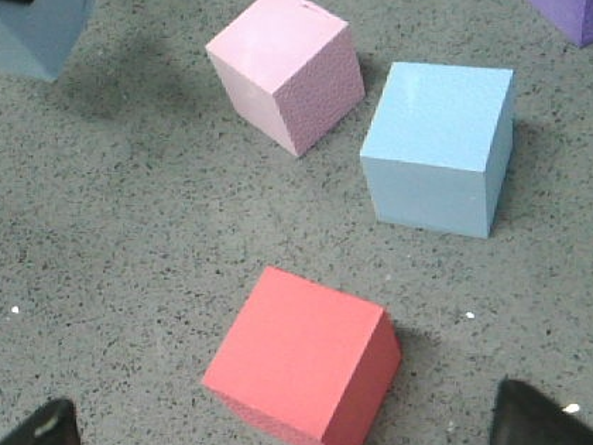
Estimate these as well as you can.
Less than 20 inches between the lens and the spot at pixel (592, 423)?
Yes
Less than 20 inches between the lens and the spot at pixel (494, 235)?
Yes
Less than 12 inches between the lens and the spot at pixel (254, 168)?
No
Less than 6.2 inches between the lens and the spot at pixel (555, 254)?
No
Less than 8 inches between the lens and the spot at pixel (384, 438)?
No
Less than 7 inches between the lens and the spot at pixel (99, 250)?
No
